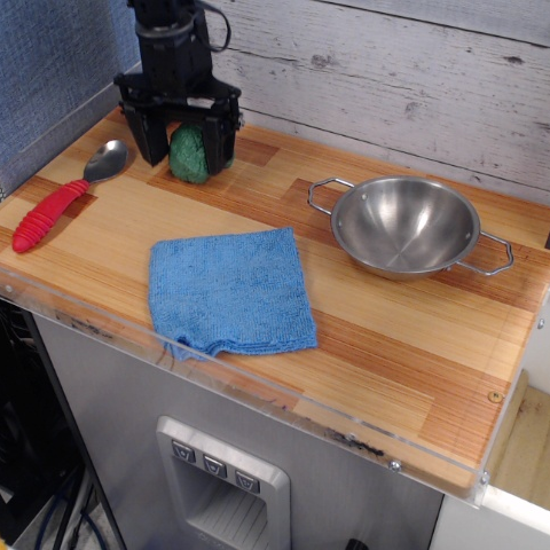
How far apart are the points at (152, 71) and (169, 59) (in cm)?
1.9
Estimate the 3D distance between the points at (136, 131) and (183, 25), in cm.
9.4
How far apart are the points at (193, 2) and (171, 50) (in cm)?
3.4
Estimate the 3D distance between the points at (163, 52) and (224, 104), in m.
0.055
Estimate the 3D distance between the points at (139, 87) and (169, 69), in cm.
3.5
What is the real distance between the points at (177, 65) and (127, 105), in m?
0.061
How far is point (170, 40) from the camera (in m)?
0.460
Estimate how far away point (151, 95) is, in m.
0.530
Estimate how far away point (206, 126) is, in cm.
49.5
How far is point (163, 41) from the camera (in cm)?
45.9
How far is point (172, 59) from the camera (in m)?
0.473
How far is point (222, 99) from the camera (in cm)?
48.3
